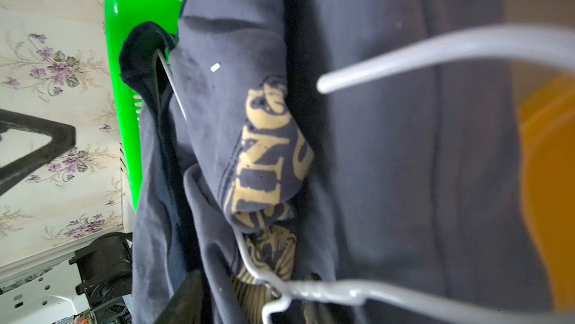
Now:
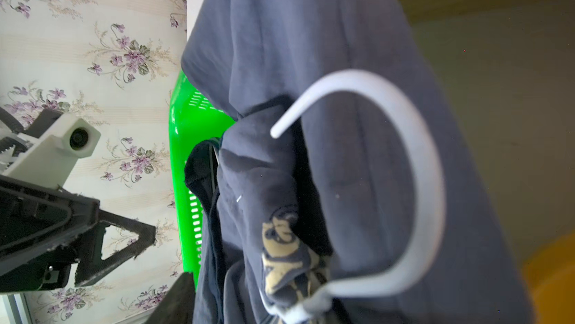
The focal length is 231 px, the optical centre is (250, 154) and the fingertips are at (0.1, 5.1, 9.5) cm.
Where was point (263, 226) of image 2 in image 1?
[250, 94]
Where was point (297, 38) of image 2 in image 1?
out of view
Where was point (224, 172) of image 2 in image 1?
[187, 44]
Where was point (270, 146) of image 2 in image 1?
[259, 3]
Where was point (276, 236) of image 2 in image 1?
[265, 105]
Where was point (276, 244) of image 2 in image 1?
[264, 114]
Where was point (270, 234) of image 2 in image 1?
[258, 104]
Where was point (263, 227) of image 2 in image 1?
[249, 95]
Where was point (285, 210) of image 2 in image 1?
[277, 80]
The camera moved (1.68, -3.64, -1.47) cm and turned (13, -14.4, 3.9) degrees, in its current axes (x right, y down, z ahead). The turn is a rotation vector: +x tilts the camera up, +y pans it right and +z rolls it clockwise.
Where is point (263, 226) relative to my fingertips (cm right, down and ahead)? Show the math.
In image 1: (250, 94)
Lens distortion: small, but non-square pixels can throw off triangulation
Depth by eye: about 10.4 cm
Right of the camera: about 0.6 cm
Down from the camera: about 3.0 cm
Offset = (right, down, depth) - fingertips = (0.6, 3.0, 10.4) - (0.1, 5.1, 9.5) = (0.5, -2.1, 0.9) cm
Between the fingers? no
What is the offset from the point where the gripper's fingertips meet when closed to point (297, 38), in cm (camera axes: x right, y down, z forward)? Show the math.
In image 1: out of view, so can't triangulate
Depth by eye: about 7.8 cm
Right of the camera: about 1.6 cm
Down from the camera: about -3.7 cm
Offset = (right, down, depth) - fingertips = (1.6, -3.7, 7.8) - (0.1, 5.1, 9.5) = (1.5, -8.8, -1.7) cm
Between the fingers? no
